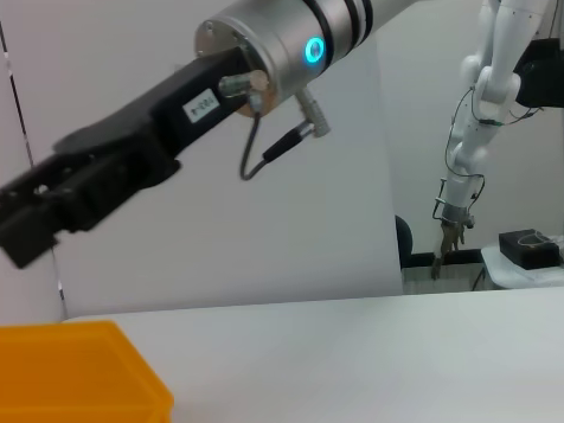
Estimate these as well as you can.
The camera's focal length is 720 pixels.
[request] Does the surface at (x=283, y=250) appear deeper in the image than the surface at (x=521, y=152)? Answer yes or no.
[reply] No
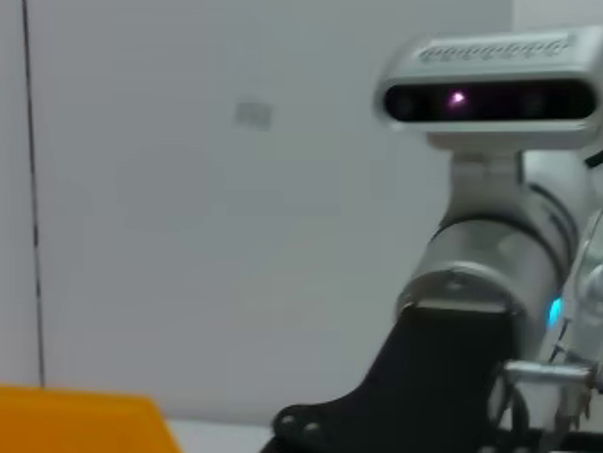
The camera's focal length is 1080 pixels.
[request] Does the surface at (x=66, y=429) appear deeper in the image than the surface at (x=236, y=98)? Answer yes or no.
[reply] No
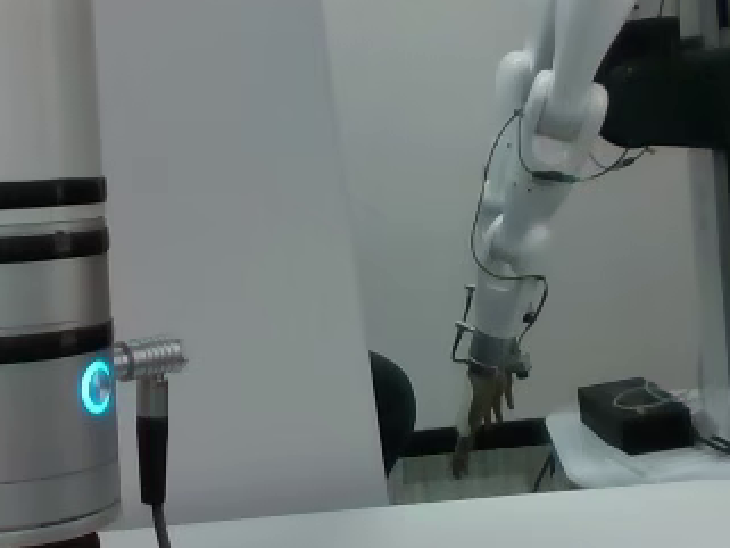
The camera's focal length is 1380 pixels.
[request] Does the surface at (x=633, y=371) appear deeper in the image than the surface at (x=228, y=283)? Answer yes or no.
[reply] Yes
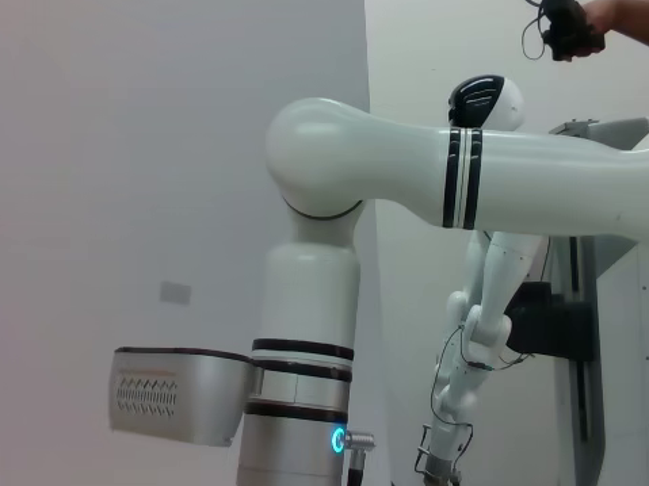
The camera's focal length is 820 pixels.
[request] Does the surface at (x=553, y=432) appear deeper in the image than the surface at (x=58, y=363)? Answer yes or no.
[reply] Yes
